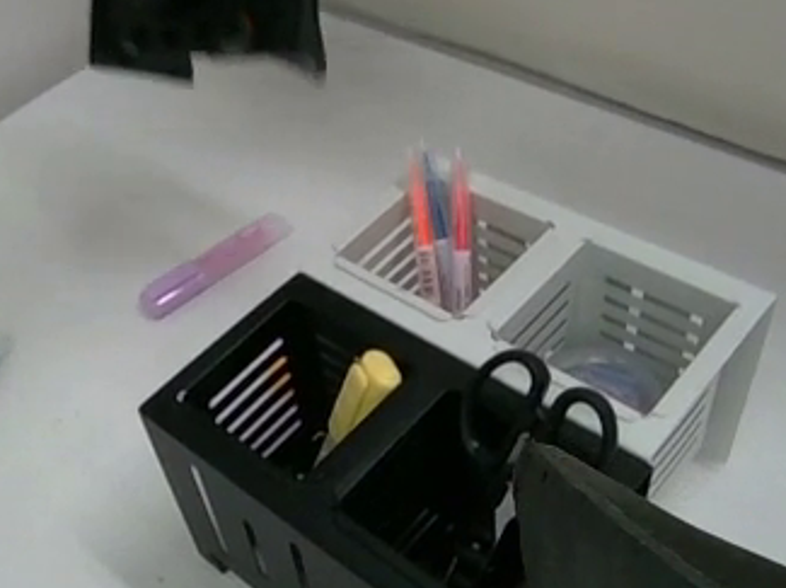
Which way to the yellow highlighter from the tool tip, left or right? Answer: right
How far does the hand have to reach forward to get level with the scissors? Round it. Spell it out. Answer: thirteen centimetres
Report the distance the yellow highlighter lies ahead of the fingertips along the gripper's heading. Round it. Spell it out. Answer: seventeen centimetres
